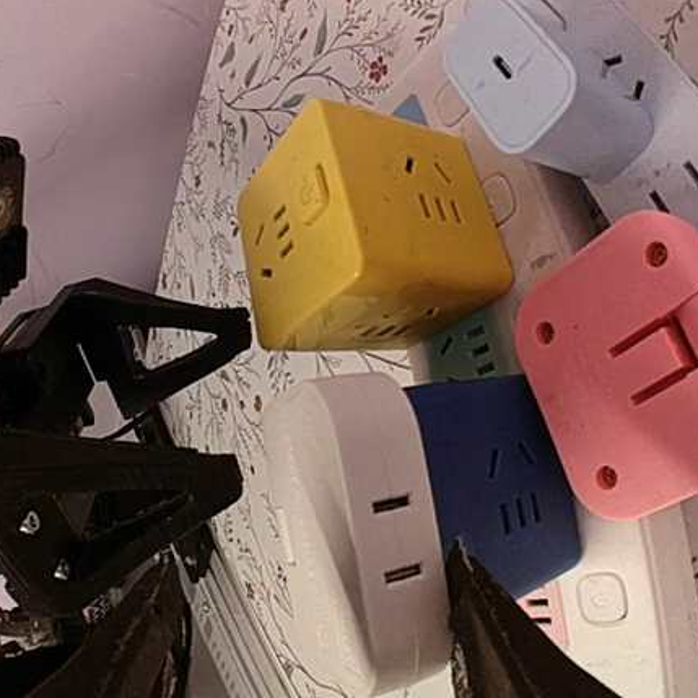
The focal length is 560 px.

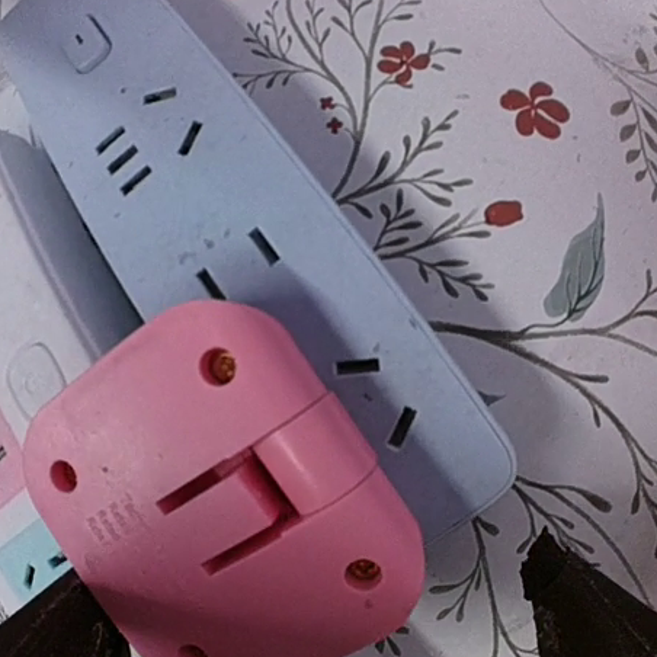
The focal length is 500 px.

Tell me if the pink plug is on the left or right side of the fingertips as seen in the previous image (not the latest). right
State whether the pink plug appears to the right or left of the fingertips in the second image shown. left
